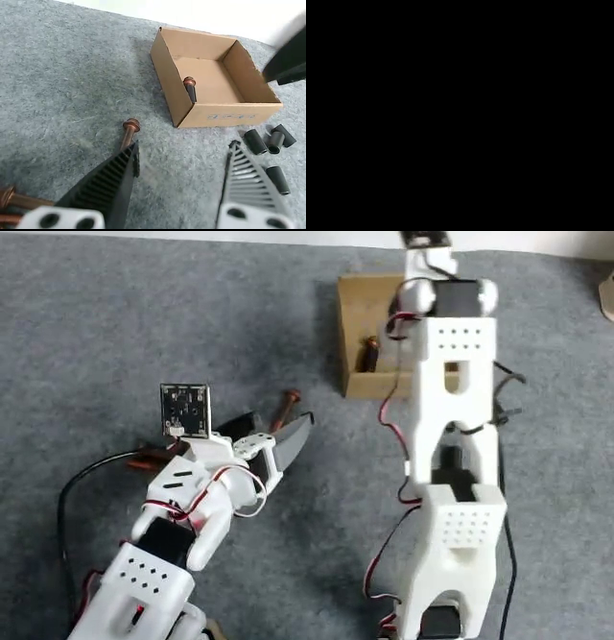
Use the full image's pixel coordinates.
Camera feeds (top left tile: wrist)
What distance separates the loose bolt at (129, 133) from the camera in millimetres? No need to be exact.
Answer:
It's roughly 245mm from the lens.
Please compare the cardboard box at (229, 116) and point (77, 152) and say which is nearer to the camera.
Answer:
Closer: point (77, 152)
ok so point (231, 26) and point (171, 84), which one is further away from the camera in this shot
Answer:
Point (231, 26).
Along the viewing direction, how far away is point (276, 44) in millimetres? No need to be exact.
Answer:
Point (276, 44) sits about 540mm away.
